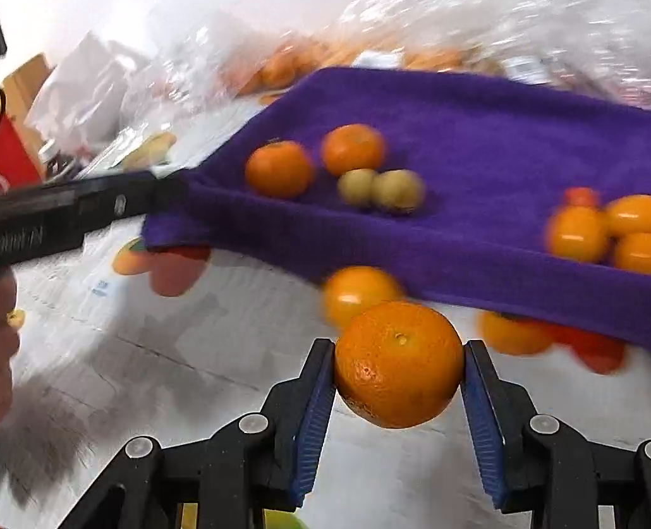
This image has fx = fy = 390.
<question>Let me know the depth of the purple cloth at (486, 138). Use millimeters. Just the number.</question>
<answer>279</answer>
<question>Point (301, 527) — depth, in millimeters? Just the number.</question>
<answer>128</answer>
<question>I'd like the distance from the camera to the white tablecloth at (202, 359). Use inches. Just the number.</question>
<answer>7.6</answer>
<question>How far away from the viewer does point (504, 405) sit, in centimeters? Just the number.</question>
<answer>7.9</answer>
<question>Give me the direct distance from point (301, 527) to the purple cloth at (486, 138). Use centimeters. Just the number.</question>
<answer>29.0</answer>
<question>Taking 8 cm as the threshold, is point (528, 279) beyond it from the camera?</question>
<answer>yep</answer>
